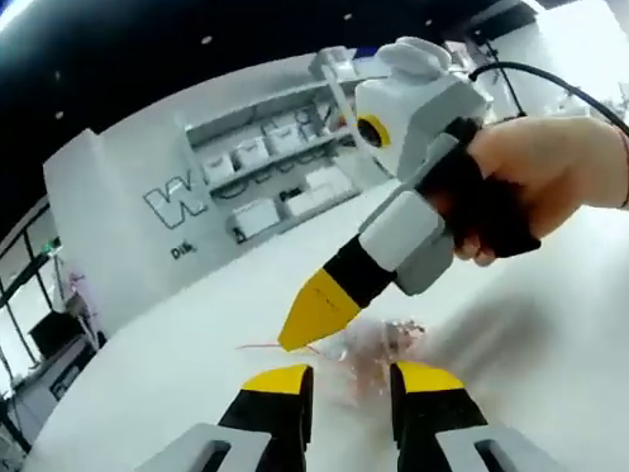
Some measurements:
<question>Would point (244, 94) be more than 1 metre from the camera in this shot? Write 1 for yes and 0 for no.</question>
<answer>1</answer>
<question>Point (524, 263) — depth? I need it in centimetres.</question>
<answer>Approximately 18.4 centimetres.</answer>
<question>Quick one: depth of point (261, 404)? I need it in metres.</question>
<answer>0.076 metres from the camera.</answer>
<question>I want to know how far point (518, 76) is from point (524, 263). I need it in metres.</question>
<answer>Roughly 5.697 metres in a straight line.</answer>
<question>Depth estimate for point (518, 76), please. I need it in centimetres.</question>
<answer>It's 332.5 centimetres away.</answer>
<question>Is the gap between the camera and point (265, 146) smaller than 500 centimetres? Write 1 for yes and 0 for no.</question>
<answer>1</answer>
